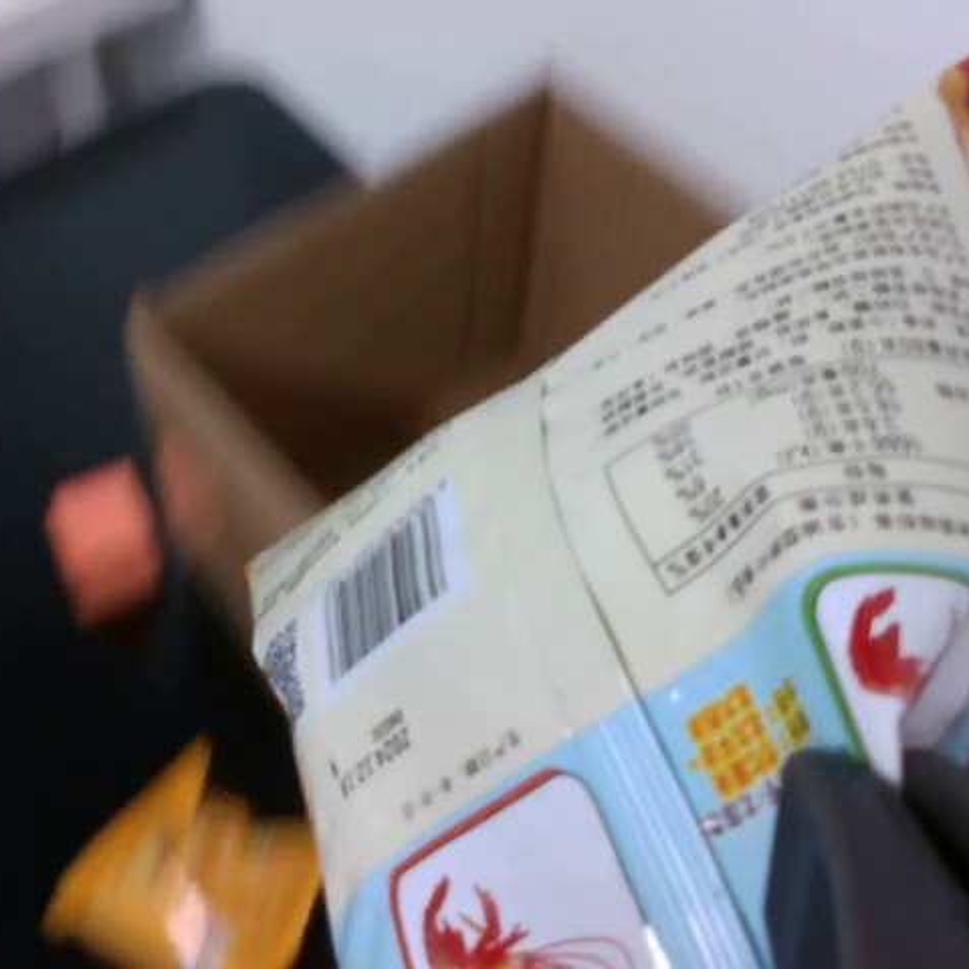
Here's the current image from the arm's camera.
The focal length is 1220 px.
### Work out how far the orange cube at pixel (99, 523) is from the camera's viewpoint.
53.9 cm

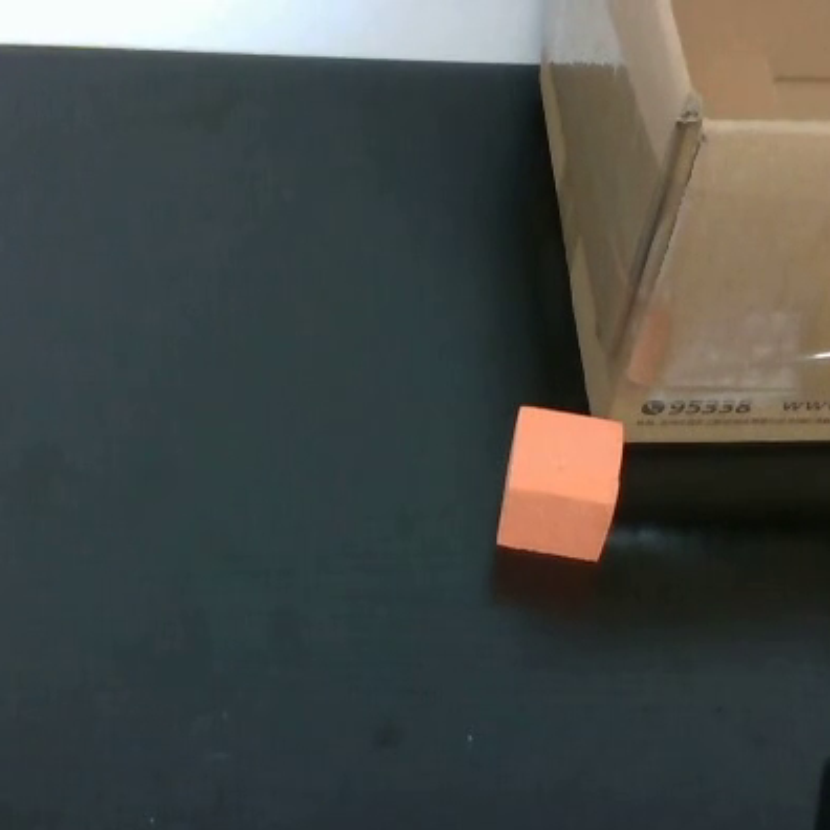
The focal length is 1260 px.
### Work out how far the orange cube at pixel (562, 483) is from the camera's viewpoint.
42.2 cm

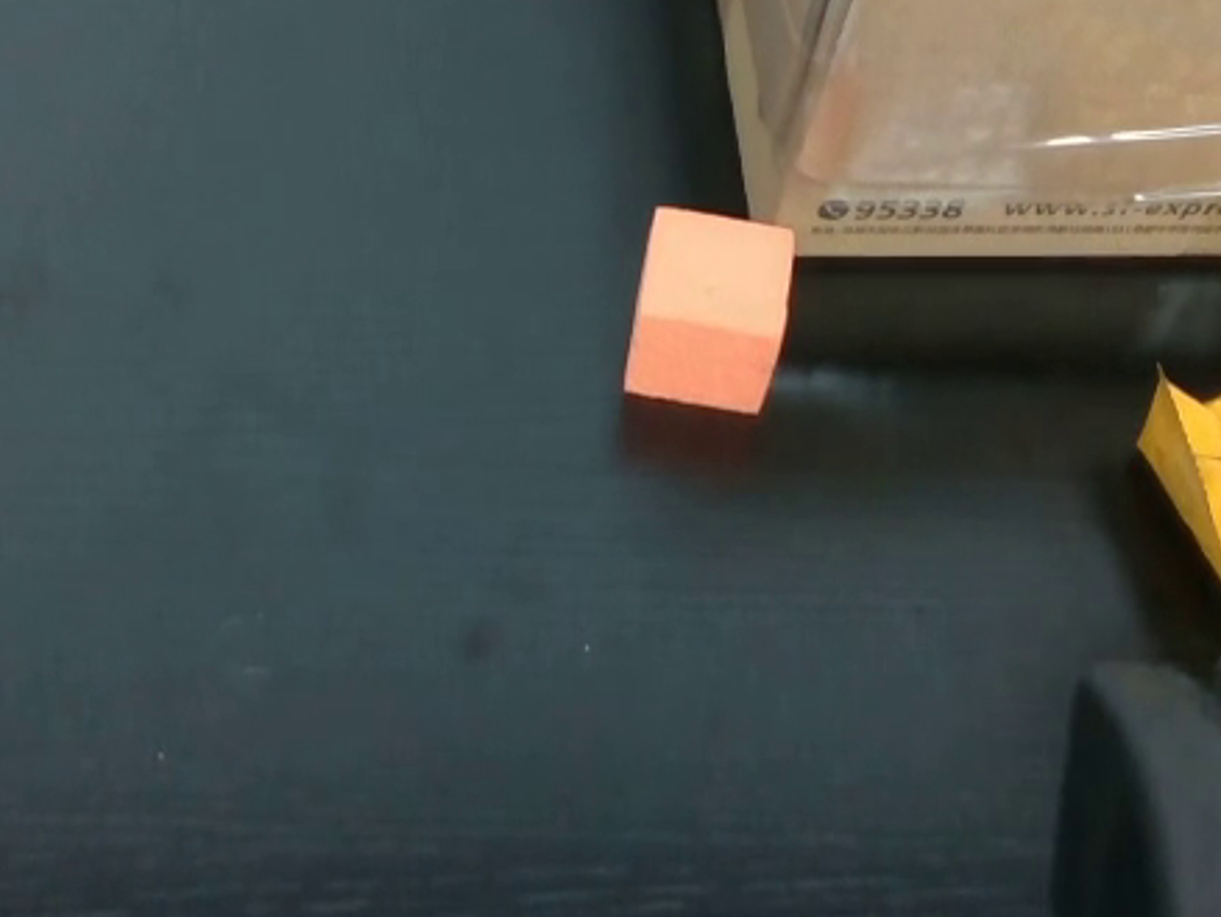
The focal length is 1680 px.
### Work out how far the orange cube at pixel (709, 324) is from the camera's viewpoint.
42.1 cm

